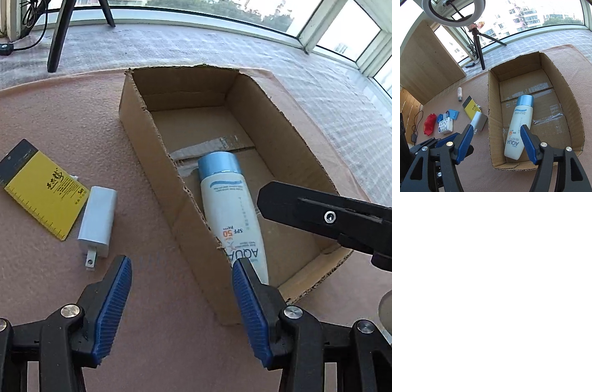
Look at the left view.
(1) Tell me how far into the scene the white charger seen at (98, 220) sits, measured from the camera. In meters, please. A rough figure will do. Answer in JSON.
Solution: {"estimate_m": 0.18}
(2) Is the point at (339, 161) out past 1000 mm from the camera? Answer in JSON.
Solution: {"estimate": false}
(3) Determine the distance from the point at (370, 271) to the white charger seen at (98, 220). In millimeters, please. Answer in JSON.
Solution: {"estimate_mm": 381}
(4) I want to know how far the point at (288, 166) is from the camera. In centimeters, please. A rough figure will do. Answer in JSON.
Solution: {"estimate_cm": 30}
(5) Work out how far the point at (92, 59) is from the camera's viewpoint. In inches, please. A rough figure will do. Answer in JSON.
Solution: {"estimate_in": 13}
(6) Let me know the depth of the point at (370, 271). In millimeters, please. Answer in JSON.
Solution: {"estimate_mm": 315}
